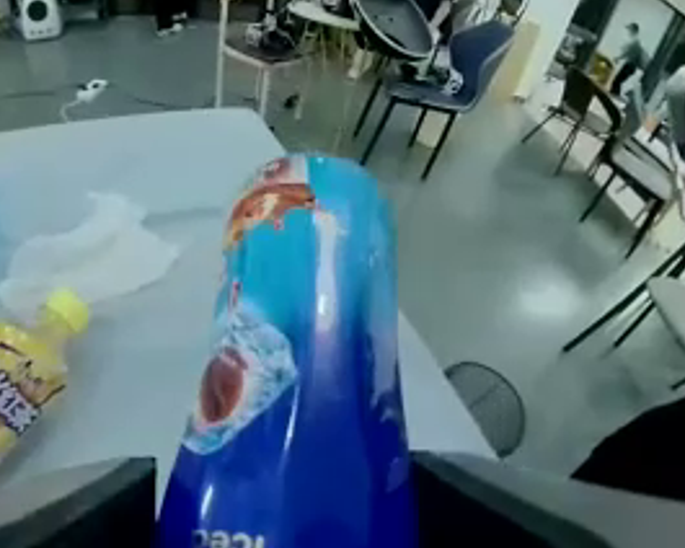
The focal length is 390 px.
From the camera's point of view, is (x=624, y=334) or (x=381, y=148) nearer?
(x=624, y=334)

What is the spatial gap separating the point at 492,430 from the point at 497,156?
199.1cm

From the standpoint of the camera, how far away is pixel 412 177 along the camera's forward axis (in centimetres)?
203.2

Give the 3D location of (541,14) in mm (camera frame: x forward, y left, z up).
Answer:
(3719, -2295, 2839)

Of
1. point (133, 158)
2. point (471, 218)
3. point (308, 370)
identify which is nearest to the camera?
point (308, 370)

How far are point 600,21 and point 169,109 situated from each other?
539.7 cm

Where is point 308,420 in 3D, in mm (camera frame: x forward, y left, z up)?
(68, 6, -26)

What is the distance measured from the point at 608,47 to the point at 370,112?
14.363 feet

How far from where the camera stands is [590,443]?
121.9 centimetres

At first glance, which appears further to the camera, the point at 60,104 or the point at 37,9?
the point at 37,9

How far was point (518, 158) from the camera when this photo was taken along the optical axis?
2.621 meters

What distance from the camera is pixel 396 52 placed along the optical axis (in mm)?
1310

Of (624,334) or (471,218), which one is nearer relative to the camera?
(624,334)

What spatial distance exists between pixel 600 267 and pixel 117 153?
230.4cm

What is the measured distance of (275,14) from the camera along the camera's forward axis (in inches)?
66.41

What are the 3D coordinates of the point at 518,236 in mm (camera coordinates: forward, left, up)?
(1925, -888, 184)

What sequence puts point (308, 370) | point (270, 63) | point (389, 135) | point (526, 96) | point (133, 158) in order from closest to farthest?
1. point (308, 370)
2. point (133, 158)
3. point (270, 63)
4. point (389, 135)
5. point (526, 96)

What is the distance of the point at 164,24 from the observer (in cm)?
287.3

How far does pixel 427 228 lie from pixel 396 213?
15.5cm

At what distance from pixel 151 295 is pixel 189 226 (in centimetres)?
8.5

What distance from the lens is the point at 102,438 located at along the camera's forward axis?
0.652 ft

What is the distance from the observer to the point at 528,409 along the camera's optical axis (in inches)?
49.31

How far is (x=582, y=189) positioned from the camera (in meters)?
2.613
